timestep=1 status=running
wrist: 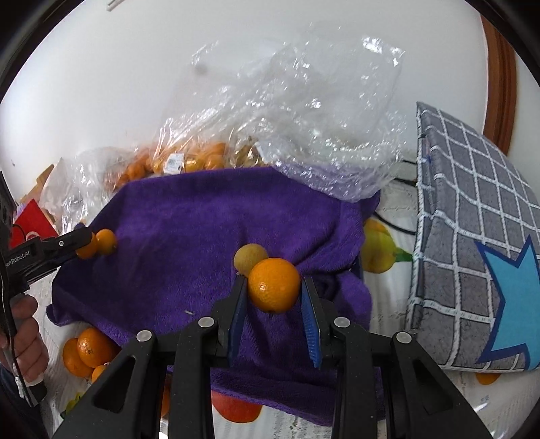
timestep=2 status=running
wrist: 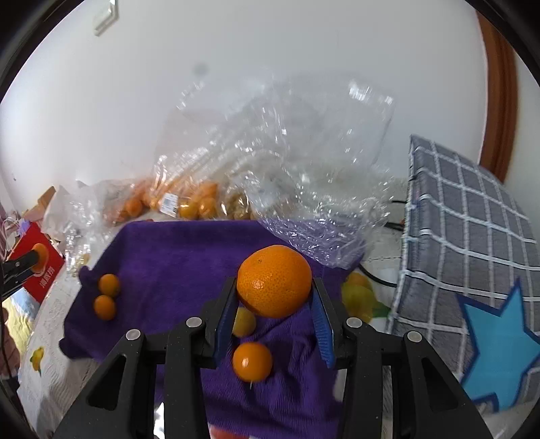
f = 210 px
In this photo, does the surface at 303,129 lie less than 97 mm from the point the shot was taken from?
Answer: No
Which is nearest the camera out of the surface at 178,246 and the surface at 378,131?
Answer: The surface at 378,131
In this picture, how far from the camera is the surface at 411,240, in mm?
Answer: 181 mm
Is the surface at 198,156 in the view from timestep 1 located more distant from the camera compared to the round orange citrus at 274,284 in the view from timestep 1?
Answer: Yes
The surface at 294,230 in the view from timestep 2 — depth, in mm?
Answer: 213 mm
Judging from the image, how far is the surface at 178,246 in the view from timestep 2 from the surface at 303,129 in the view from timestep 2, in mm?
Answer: 231 mm
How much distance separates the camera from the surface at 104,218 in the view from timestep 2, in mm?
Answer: 320 mm
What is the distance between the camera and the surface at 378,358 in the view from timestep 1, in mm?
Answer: 61 mm
